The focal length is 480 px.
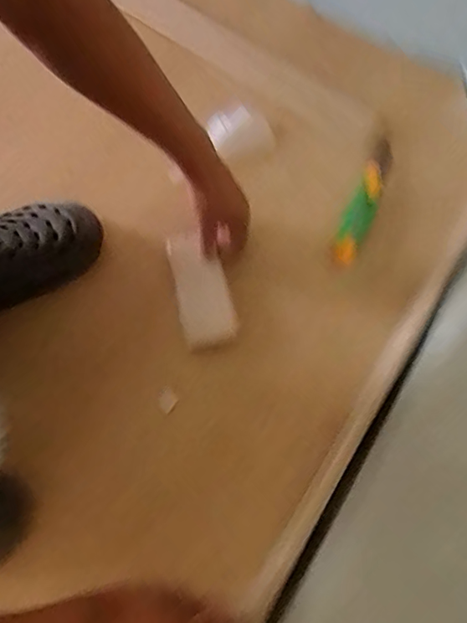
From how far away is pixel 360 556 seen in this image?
0.725 m

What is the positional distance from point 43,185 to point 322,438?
57.0cm

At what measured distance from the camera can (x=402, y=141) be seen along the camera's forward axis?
2.695ft

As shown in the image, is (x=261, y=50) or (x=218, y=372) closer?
(x=218, y=372)

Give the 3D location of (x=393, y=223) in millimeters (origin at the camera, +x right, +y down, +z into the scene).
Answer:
(280, -153, 830)

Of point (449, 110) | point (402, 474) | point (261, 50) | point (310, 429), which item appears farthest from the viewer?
point (261, 50)

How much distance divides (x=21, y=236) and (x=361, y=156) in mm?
502

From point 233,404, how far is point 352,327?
0.196 metres

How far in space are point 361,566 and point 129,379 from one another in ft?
1.513

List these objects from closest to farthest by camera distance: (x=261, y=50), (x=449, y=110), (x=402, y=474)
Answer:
(x=402, y=474), (x=449, y=110), (x=261, y=50)

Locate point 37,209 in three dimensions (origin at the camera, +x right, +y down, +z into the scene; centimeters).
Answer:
(-25.9, -13.4, 62.8)

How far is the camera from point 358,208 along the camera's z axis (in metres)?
0.703

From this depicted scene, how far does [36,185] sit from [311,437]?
566 millimetres

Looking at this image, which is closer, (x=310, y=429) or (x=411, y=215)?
(x=310, y=429)

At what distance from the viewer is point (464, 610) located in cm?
63.2

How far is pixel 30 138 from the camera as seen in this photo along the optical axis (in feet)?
2.422

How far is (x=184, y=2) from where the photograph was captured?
1387mm

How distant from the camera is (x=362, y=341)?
0.646m

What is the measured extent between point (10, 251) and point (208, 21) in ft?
3.531

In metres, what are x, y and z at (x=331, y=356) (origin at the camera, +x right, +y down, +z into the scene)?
(0.134, 0.062, 0.655)

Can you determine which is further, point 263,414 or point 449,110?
point 449,110

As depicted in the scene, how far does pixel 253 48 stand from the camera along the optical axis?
4.211ft

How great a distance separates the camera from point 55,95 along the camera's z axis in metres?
0.718
